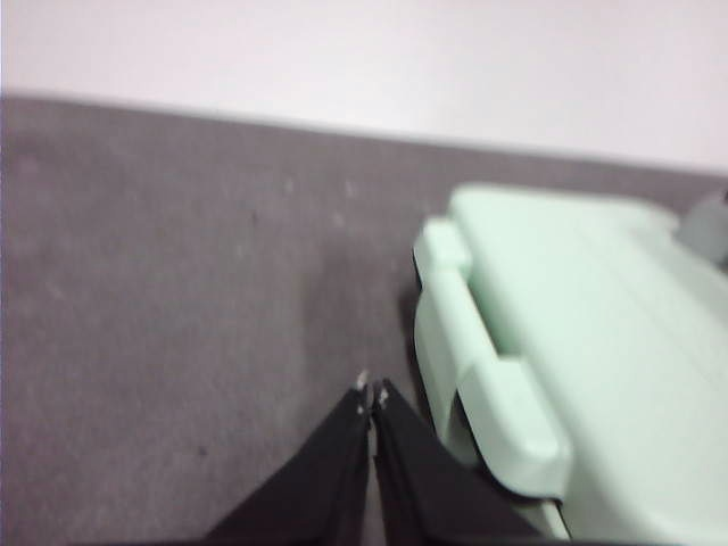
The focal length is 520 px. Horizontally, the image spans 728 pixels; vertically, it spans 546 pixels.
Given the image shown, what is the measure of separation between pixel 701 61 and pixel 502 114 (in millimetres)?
278

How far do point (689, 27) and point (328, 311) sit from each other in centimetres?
65.4

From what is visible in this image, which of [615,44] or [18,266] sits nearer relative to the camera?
[18,266]

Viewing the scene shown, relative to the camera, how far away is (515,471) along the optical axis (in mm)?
180

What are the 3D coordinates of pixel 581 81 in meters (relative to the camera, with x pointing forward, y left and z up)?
(0.704, -0.284, 0.261)

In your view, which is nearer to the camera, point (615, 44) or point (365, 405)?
point (365, 405)

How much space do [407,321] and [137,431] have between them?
0.179m

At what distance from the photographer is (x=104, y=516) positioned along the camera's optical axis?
214 mm

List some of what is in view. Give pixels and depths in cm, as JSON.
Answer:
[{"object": "griddle cover", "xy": [592, 330], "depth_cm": 22.7}]

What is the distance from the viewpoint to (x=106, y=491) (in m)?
0.224

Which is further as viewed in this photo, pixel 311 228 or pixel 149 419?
pixel 311 228

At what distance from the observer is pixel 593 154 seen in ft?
2.506

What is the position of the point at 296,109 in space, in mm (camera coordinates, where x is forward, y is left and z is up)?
(682, 100, 216)

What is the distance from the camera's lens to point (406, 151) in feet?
2.164

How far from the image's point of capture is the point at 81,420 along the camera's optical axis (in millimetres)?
252

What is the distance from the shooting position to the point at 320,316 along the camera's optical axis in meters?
0.348

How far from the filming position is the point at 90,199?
17.16 inches

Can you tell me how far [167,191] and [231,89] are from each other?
0.248m
